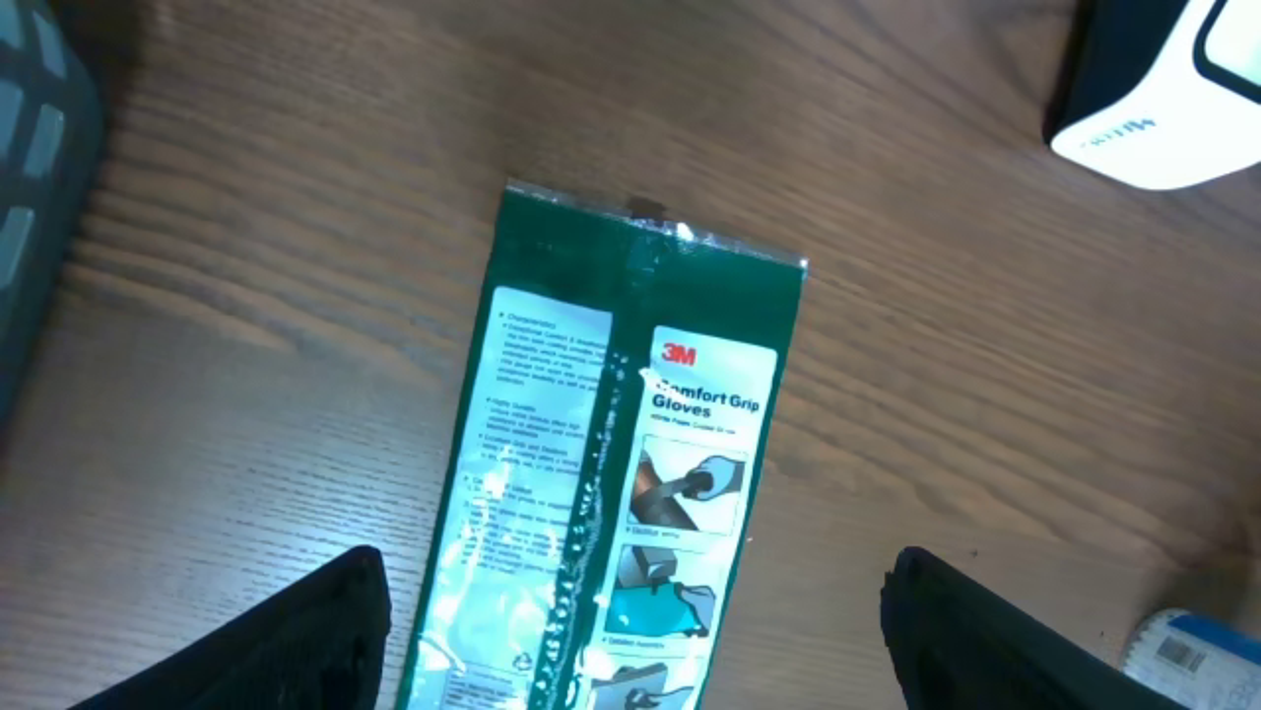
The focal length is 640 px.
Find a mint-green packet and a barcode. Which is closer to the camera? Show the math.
Mint-green packet: pixel (637, 314), depth ≈ 27.7 cm
Barcode: pixel (1175, 651), depth ≈ 35.7 cm
Comparison: 27.7 < 35.7
Closer: mint-green packet
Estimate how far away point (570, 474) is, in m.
0.27
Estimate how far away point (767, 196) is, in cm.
30.0
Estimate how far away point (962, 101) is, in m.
0.32
